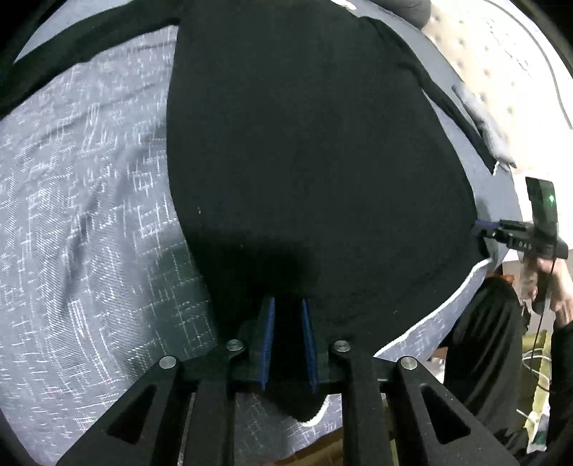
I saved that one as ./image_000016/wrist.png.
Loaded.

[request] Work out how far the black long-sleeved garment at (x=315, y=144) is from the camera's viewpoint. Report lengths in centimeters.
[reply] ~15.1 cm.
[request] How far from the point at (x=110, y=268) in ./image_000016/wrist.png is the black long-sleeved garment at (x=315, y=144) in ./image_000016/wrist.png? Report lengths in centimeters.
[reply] ~15.6 cm.
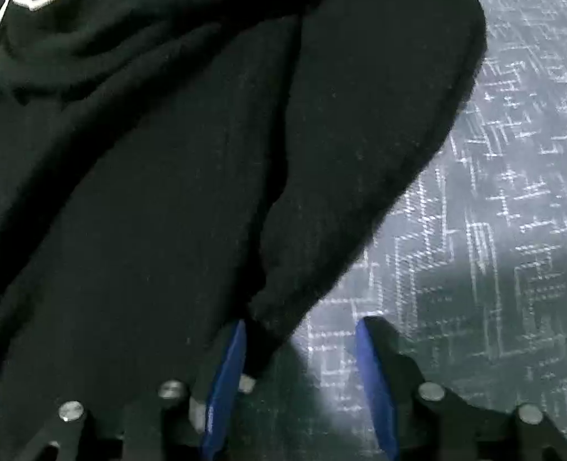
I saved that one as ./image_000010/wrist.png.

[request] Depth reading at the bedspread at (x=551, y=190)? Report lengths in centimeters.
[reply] ~10.1 cm.
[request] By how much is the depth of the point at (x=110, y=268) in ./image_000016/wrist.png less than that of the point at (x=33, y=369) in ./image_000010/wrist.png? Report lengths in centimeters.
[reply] 6.0 cm.
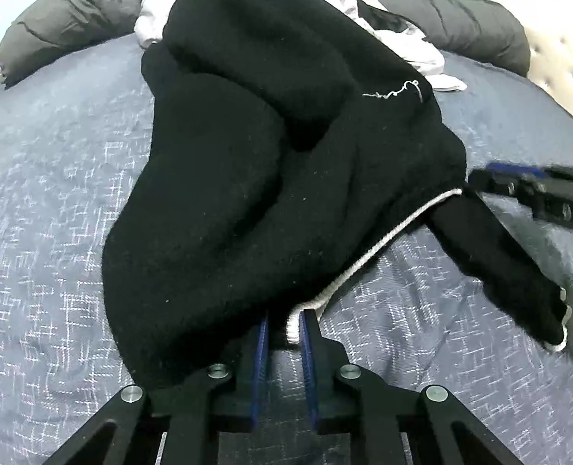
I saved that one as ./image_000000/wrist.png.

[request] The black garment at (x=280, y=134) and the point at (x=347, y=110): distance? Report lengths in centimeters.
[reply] ~4.8 cm.
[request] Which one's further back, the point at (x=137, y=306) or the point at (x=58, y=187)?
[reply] The point at (x=58, y=187).
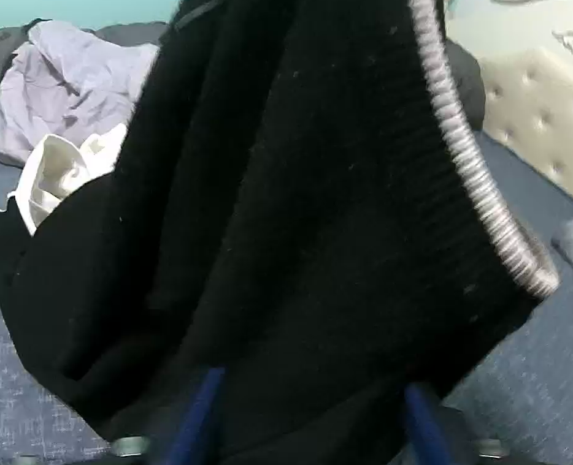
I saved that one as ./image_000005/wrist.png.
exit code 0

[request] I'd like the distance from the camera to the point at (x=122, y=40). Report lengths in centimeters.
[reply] ~76.6 cm.
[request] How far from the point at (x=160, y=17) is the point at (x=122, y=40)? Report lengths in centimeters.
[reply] ~24.5 cm.
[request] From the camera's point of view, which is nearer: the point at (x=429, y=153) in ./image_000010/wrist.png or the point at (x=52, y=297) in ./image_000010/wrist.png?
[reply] The point at (x=429, y=153) in ./image_000010/wrist.png.
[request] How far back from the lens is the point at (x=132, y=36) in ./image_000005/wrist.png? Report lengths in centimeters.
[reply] ~78.1 cm.
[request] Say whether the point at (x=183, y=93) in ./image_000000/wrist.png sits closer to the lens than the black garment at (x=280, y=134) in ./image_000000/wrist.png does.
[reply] No.
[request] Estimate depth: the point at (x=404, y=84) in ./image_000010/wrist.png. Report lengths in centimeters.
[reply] ~11.9 cm.
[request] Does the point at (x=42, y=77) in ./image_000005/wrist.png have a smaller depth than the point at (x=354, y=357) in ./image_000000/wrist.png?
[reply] No.
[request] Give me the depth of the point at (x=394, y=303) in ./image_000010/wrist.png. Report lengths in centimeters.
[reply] ~11.1 cm.
